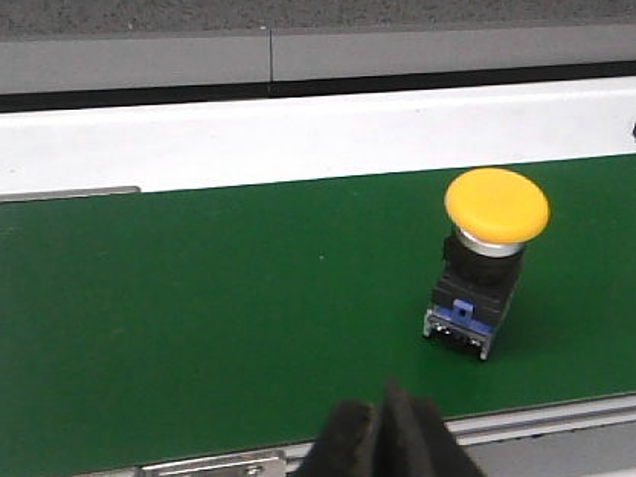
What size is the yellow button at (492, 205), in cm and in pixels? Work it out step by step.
Physical size: about 3.6 cm
Endpoints: (446, 205), (548, 205)
Size in the image = 548 - 446 = 102 px
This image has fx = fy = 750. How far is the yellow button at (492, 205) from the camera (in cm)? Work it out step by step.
Distance = focal length * physical size / size in the image = 750 * 3.6 / 102 = 26.5 cm
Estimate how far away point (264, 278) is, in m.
0.340
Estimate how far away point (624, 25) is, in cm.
56.9
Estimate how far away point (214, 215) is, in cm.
36.3
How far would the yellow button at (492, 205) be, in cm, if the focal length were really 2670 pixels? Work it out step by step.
Distance = focal length * physical size / size in the image = 2670 * 3.6 / 102 = 94.2 cm
